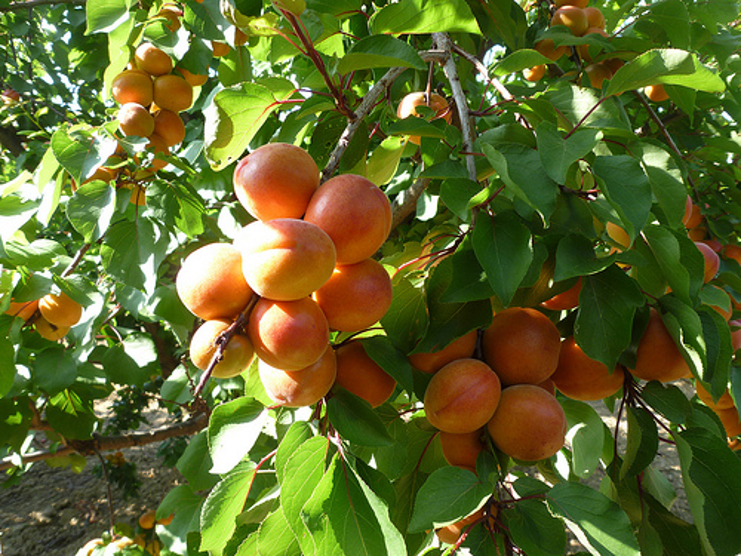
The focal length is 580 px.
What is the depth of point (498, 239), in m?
0.323
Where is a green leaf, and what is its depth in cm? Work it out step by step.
Location: (606, 315)
Edge pixels: (599, 361), (614, 266)
Size in the image = √((614 - 599)² + (361 - 266)²) = 96 px
Physical size ≈ 5.4 cm
Depth = focal length × physical size / size in the image = 580 × 5.4 / 96 = 32.6 cm
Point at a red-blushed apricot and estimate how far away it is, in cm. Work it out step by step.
Location: (285, 257)
Edge pixels: (234, 245), (334, 266)
Size in the image = √((334 - 234)² + (266 - 245)²) = 102 px
Physical size ≈ 4.8 cm
Depth = focal length × physical size / size in the image = 580 × 4.8 / 102 = 27.3 cm
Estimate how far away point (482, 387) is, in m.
0.322
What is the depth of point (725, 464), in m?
0.337
